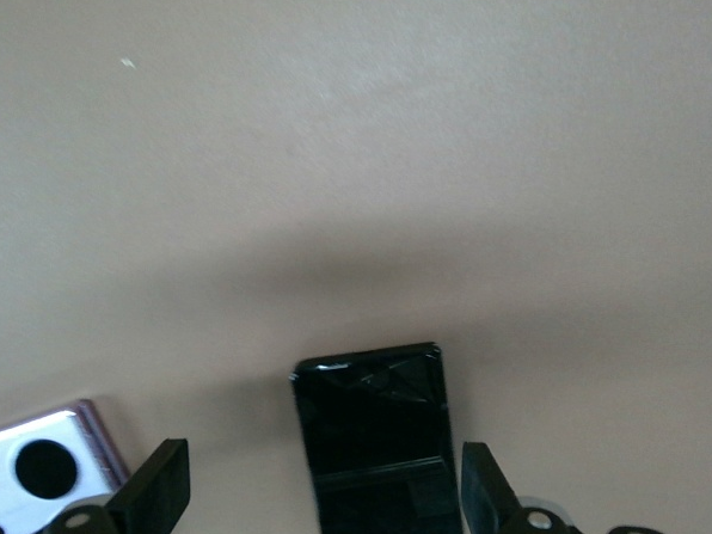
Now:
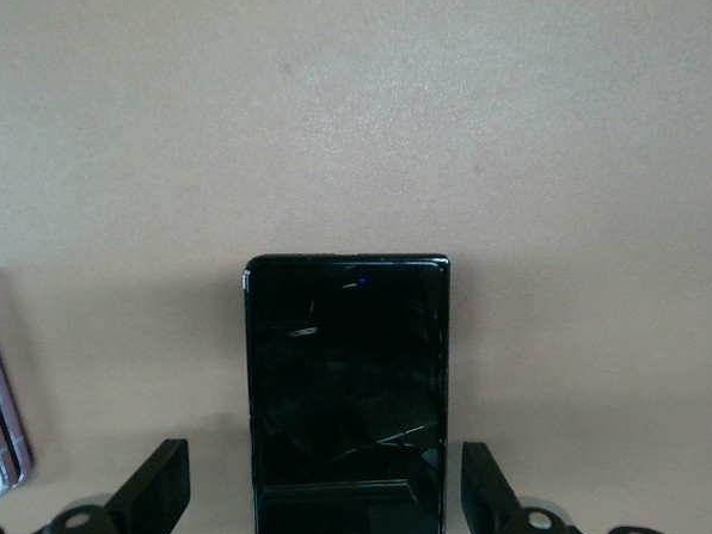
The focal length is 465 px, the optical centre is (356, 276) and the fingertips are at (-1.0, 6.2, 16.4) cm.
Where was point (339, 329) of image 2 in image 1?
[366, 408]
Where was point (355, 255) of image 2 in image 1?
[369, 354]
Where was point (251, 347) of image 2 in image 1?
[304, 425]
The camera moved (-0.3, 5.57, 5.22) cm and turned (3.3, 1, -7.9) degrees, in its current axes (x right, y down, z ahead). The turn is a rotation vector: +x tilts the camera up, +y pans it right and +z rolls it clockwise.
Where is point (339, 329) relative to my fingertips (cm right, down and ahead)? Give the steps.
Match in image 1: (366, 408)
Lens distortion: small
Without the rotation = (366, 408) rotated by (-3.3, -1, 7.9) degrees = (338, 437)
Shift in y = 437 - 329 = 108 px
Pixels from centre = 437 - 276 = 161 px
Depth = (focal length * move down - pixels from centre * move ahead) / shift = (465 * 5.57 - 161 * 5.22) / 108 = (2590.05 - 840.42) / 108 = 1749.63 / 108 = 16.2 cm
Right of the camera = (x - centre x) * depth / focal length = (339 - 356) * 16.2 / 465 = -0.6 cm
Down from the camera = (y - centre y) * depth / focal length = (329 - 276) * 16.2 / 465 = 1.8 cm
Offset = (right, down, depth) - fingertips = (-0.6, 1.8, 16.2) - (-1.0, 6.2, 16.4) = (0.4, -4.4, -0.2) cm
Between the fingers? no
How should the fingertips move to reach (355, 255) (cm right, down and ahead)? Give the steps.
Match in image 1: (369, 354)
Lens distortion: small
Without the rotation = (369, 354) rotated by (-3.3, -1, 7.9) degrees = (348, 382)
Shift in y = 382 - 255 = 127 px
Pixels from centre = 382 - 276 = 106 px
Depth = (focal length * move down - pixels from centre * move ahead) / shift = (465 * 5.57 - 106 * 5.22) / 127 = (2590.05 - 553.32) / 127 = 2036.73 / 127 = 16.0 cm
Right of the camera = (x - centre x) * depth / focal length = (355 - 356) * 16.0 / 465 = 0.0 cm
Down from the camera = (y - centre y) * depth / focal length = (255 - 276) * 16.0 / 465 = -0.7 cm
Offset = (right, down, depth) - fingertips = (0.0, -0.7, 16.0) - (-1.0, 6.2, 16.4) = (1.0, -6.9, -0.4) cm
Between the fingers? no
